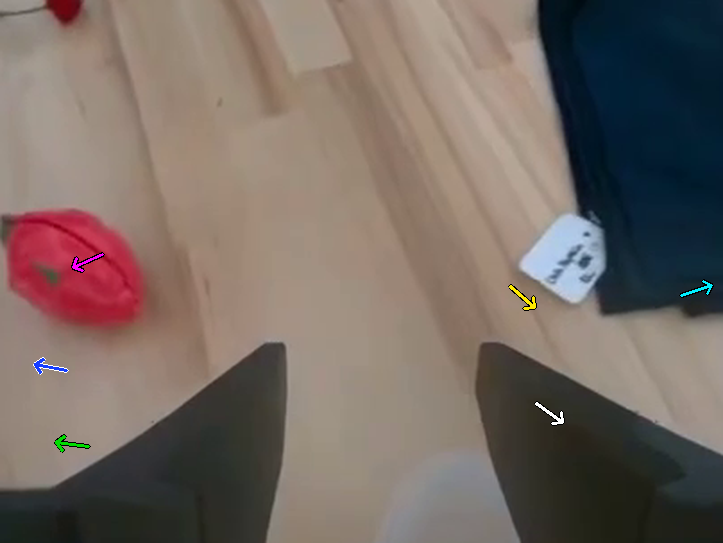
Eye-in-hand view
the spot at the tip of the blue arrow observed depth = 11 in
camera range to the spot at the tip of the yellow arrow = 12 in
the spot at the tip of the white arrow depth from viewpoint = 3 in
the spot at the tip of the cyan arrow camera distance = 11 in
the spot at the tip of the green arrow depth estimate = 10 in
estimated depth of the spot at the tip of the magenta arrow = 10 in
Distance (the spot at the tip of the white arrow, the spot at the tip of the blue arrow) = 10 in
